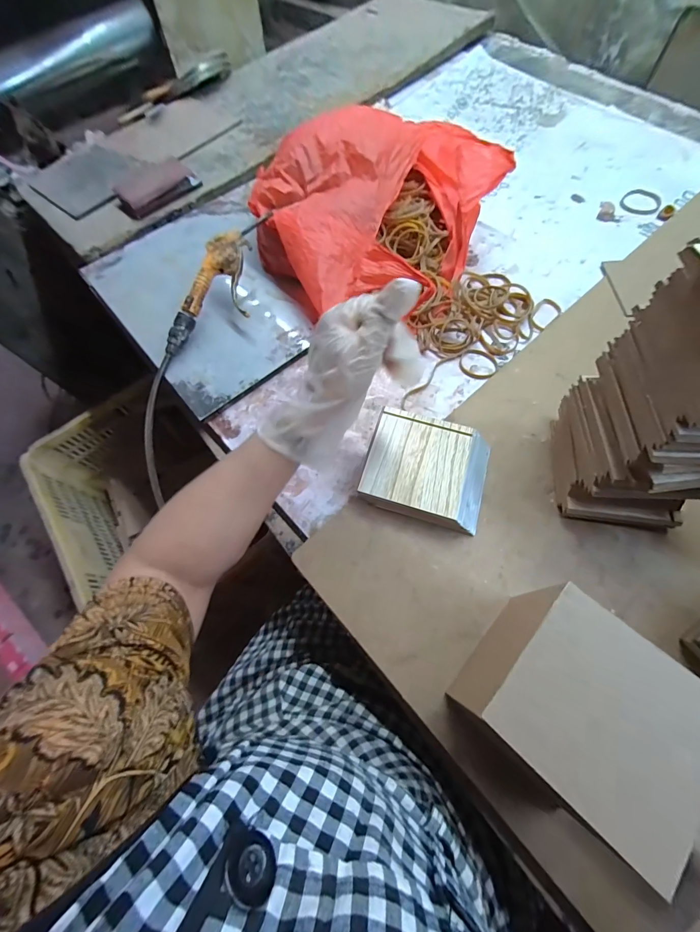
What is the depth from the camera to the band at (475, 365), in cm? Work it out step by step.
Edge pixels: (458, 365), (500, 365)
Actual span across the view: about 5.7 cm
Apparent span = 500 - 458 = 42 px
Focal length: about 350 px
Depth = focal length * actual span / apparent span = 350 * 5.7 / 42 = 47.5 cm
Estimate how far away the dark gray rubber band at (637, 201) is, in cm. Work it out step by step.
Edge pixels: (620, 200), (661, 206)
Actual span across the view: about 6.8 cm
Apparent span = sqrt((661 - 620)^2 + (206 - 200)^2) = 41 px
Depth = focal length * actual span / apparent span = 350 * 6.8 / 41 = 58.0 cm
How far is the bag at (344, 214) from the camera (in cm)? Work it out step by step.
Edge pixels: (259, 170), (513, 170)
Actual span across the view: about 36.9 cm
Apparent span = 513 - 259 = 254 px
Depth = focal length * actual span / apparent span = 350 * 36.9 / 254 = 50.8 cm
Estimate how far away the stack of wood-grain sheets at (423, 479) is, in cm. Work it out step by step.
Edge pixels: (367, 453), (483, 486)
Actual span across the view: about 13.4 cm
Apparent span = sqrt((483 - 367)^2 + (486 - 453)^2) = 121 px
Depth = focal length * actual span / apparent span = 350 * 13.4 / 121 = 38.8 cm
